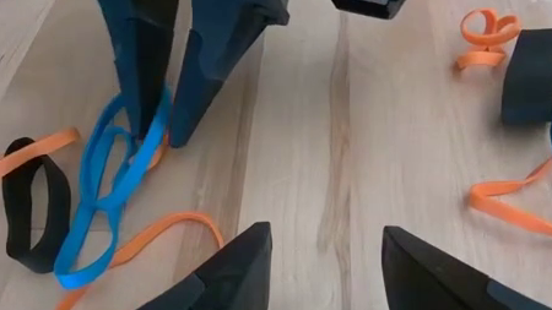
required lateral move for the orange strip near x=488, y=189 = right
forward gap from fingertips along the approach axis to the orange strip near x=488, y=189 = 0.061 metres
